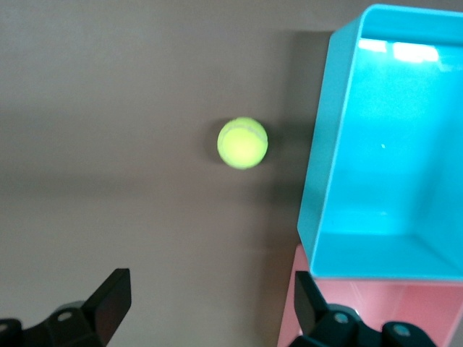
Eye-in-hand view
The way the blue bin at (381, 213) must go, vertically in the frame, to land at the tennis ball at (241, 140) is up.
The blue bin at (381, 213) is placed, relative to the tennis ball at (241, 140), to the right in this shot.
